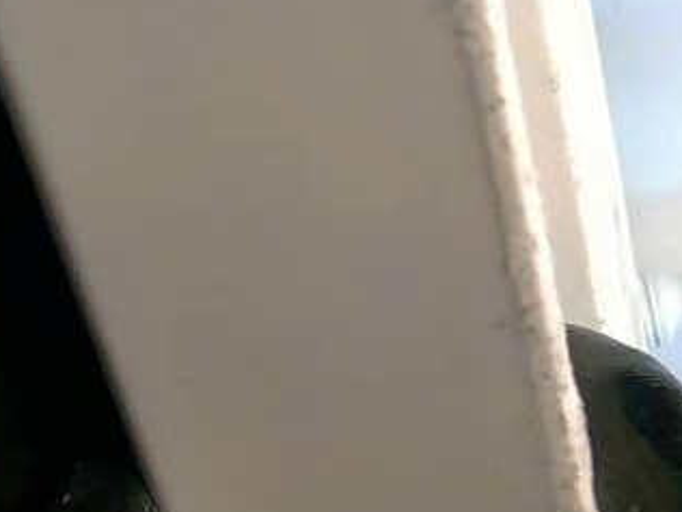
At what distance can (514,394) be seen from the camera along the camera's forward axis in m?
0.07

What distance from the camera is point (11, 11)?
0.06 metres

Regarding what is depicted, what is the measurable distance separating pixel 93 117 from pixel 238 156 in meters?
0.01

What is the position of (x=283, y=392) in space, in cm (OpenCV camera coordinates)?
(-0.5, 1.1, 6.8)

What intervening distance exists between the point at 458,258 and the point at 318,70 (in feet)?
0.05

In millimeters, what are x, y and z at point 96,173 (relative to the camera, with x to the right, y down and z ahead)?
(-18, -6, 64)

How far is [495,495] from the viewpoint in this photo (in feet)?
0.22

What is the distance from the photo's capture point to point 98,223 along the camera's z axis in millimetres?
65

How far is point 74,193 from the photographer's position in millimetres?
65

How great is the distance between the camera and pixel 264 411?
0.225 feet

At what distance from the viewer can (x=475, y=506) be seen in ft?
0.22

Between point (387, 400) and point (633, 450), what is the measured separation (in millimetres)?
18

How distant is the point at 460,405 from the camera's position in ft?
0.21

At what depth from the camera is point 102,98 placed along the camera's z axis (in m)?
0.06

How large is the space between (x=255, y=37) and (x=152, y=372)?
2.7cm

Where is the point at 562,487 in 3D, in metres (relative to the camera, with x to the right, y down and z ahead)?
(0.017, 0.018, 0.066)
